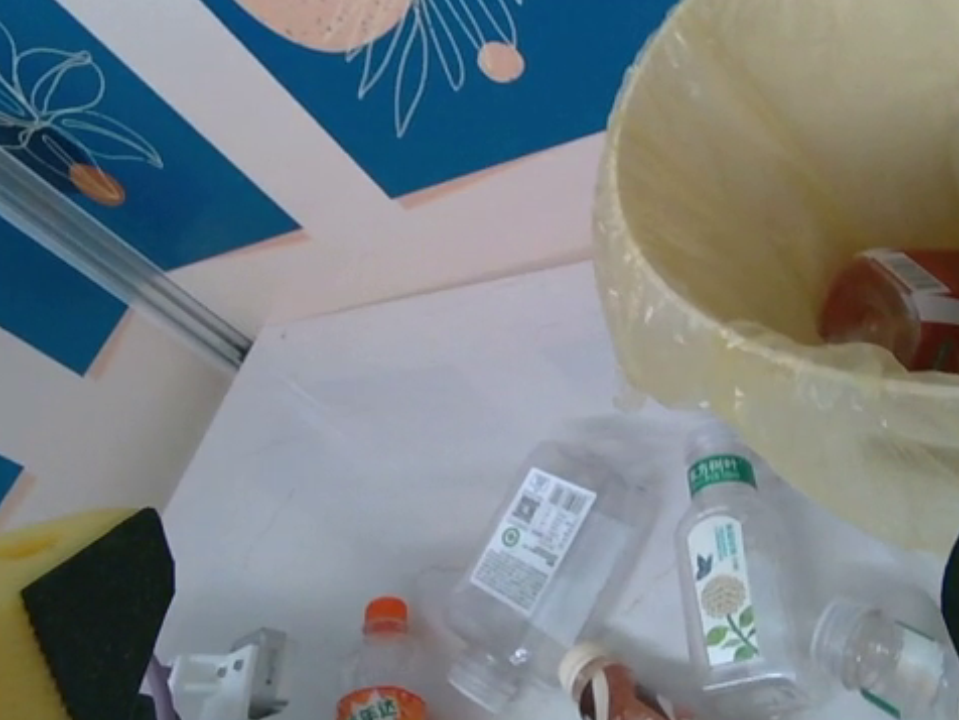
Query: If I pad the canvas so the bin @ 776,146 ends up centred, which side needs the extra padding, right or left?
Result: Right.
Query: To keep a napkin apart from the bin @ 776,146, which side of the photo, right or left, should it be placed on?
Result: Left.
